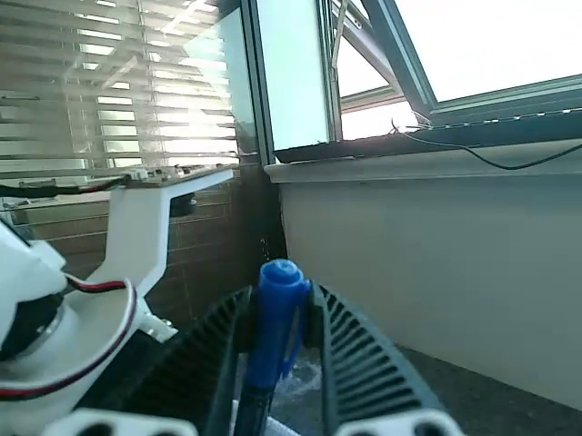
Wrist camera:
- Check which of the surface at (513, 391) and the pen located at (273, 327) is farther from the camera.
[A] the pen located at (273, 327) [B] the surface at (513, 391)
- B
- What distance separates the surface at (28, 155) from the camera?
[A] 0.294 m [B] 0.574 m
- B
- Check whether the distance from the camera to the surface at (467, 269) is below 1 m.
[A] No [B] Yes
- B
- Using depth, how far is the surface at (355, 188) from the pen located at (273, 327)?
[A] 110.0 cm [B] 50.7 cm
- B
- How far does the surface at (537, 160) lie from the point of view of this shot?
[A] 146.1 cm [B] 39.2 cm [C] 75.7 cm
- B
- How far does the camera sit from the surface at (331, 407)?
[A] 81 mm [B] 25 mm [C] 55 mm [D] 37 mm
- A
